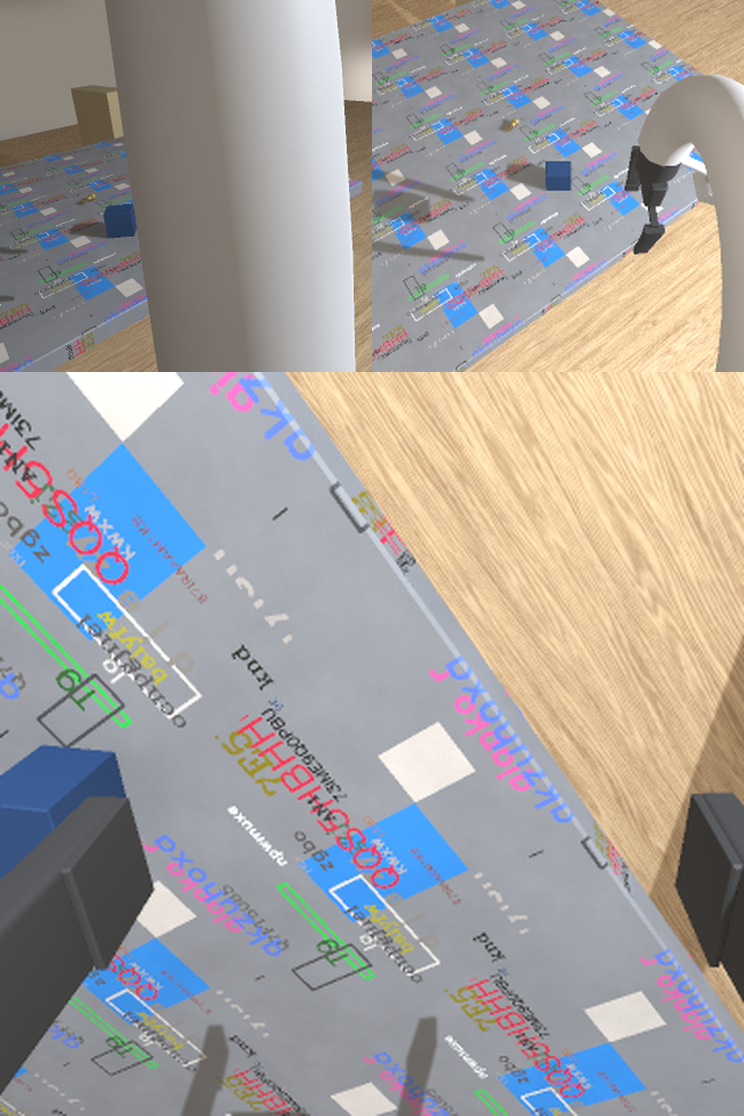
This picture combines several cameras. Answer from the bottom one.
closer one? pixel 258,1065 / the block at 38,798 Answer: I'd say the block at 38,798.
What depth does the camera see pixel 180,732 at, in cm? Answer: Maybe 35.7 cm.
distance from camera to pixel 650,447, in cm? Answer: 79.2 cm from the camera.
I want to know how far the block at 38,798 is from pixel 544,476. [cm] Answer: About 72.8 cm apart.
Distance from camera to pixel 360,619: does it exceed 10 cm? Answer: Yes
